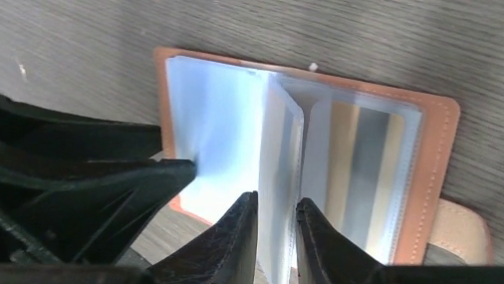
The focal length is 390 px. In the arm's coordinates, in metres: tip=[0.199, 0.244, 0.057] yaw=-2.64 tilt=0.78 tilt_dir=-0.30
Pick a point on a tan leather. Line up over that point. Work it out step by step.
Tan leather: at (441, 111)
Where the gripper would land: (323, 172)
Offset right in the picture ≈ 0.047 m
Offset up in the picture ≈ 0.035 m
Picture right, in the arm's axes = (cos(yaw), sin(yaw)) = (cos(-2.64), sin(-2.64)) = (-0.877, -0.481)
Picture up, in the arm's axes = (-sin(yaw), cos(yaw)) = (0.481, -0.877)
Move = offset right × picture right + offset up × picture up = 0.047 × (-0.877, -0.481) + 0.035 × (0.481, -0.877) = (-0.024, -0.053) m
New position = tip + move = (0.199, 0.244) + (-0.024, -0.053) = (0.175, 0.191) m
Length of the move = √((-0.024)² + (-0.053)²) = 0.058 m
Already lined up (within 0.02 m)? 0.058 ≥ 0.02, so no
